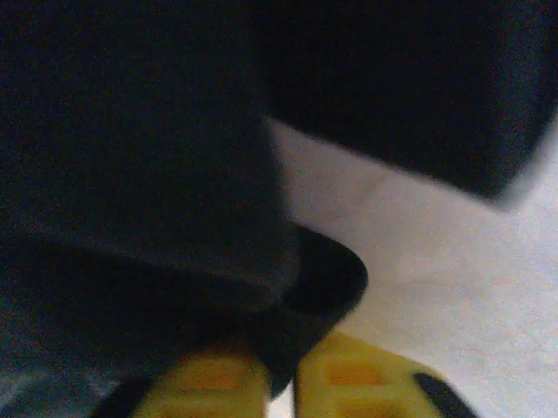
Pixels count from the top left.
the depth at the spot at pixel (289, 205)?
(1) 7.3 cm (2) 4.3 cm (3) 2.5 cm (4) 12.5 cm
1
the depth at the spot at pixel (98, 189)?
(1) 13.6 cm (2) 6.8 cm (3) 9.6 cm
2
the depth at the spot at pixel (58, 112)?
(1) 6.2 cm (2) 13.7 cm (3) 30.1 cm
1
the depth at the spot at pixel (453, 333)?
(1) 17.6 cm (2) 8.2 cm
2
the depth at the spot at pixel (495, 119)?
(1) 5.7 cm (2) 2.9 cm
1
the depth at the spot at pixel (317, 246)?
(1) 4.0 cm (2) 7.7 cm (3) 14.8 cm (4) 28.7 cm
2
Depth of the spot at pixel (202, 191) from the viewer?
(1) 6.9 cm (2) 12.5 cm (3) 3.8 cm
1
